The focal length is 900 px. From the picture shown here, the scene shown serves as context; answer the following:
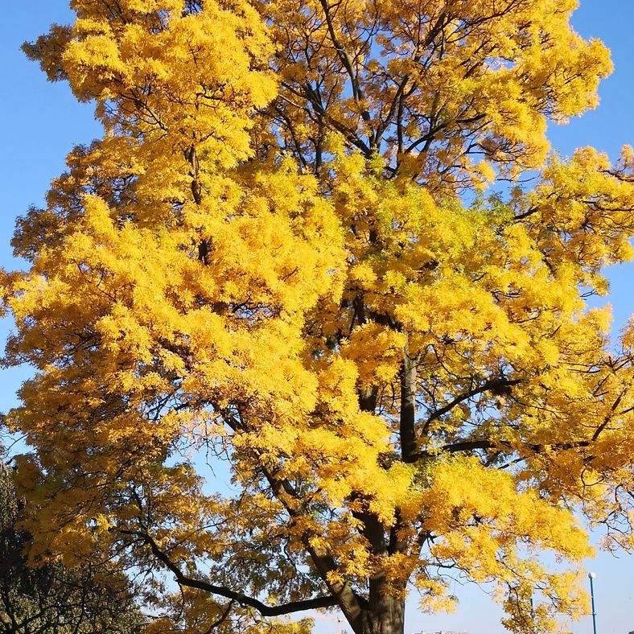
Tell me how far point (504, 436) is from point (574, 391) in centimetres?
167

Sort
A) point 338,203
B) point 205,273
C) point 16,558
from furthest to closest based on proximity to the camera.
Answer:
point 16,558 → point 338,203 → point 205,273

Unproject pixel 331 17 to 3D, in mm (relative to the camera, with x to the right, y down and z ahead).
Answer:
(266, -5540, 16369)

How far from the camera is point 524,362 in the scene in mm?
14023

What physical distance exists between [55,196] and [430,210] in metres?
6.77

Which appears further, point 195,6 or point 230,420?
point 195,6

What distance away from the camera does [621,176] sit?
15425 millimetres

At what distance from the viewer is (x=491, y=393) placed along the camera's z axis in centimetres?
1631

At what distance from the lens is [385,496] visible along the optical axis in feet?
42.1

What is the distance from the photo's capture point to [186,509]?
14889mm

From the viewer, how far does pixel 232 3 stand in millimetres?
15084

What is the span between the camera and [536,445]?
1443 cm

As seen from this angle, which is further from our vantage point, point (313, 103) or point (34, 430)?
point (313, 103)

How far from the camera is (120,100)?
13.1 metres

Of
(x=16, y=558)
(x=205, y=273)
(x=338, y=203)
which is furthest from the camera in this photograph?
(x=16, y=558)

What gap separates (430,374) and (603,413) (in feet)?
12.4

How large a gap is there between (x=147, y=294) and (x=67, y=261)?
1.47 meters

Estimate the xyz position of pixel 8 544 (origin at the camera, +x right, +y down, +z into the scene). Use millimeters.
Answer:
(-6164, 4524, 18112)

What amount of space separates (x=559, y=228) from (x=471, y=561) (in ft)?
19.4

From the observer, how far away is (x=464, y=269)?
14271 millimetres

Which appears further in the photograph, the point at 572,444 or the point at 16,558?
the point at 16,558

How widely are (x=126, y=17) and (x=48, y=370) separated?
5801 mm

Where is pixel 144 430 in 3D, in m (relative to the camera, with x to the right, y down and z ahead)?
(-2.23, 1.46, 11.68)
